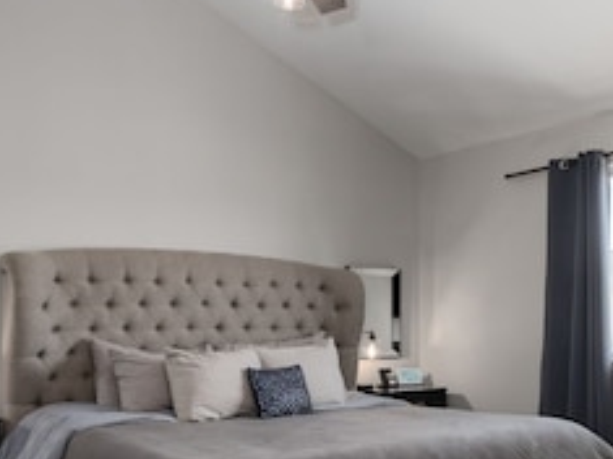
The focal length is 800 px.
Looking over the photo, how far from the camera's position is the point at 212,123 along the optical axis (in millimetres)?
5221

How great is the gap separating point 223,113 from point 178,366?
1.91m

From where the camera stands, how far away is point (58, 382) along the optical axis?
432 cm

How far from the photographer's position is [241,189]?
17.4ft

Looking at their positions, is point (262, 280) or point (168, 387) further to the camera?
point (262, 280)

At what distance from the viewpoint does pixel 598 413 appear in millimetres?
4436

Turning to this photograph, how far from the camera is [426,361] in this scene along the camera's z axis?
5.87m

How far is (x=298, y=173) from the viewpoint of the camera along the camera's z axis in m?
5.55

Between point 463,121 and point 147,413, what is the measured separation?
9.51 feet

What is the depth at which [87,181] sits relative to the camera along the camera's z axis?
473 cm

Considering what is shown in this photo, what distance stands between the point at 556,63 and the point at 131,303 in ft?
9.00

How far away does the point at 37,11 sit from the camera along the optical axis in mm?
4676

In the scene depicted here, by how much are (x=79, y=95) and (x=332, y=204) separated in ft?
5.97

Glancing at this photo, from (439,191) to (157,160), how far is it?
6.92 feet

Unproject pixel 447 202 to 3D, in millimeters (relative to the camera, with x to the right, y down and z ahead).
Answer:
(1039, -181, 5857)

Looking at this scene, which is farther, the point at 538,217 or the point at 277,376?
the point at 538,217

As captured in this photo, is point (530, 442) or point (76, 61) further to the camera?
point (76, 61)

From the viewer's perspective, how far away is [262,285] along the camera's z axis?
201 inches

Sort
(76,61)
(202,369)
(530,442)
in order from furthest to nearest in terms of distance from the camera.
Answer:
(76,61) → (202,369) → (530,442)

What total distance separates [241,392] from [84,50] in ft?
7.15

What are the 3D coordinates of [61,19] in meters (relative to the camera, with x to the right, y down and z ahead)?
(-1.34, -1.13, 4.74)

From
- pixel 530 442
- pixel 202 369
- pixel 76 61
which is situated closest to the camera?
pixel 530 442

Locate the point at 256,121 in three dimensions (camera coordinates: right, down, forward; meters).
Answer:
(-0.31, -0.68, 5.41)
